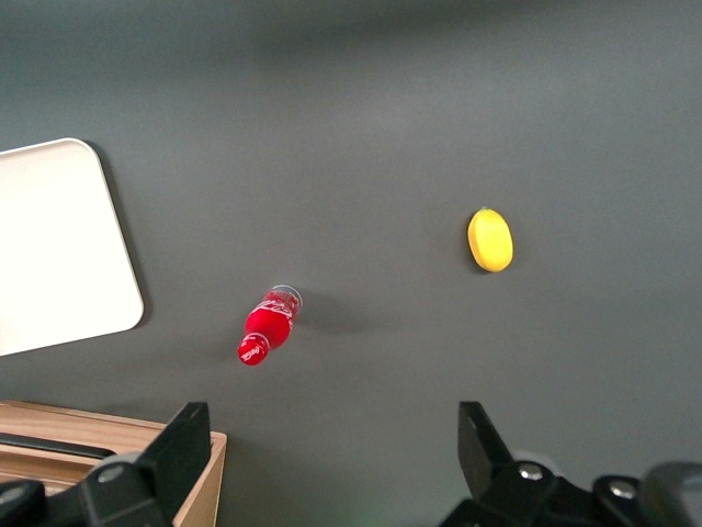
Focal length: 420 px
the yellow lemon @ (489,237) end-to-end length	8.4 centimeters
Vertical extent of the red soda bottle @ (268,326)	17.8 centimeters
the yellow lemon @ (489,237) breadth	5.5 centimeters
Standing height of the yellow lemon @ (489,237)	4.1 centimeters
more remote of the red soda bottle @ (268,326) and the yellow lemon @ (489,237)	the yellow lemon
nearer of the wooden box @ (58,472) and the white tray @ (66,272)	the wooden box
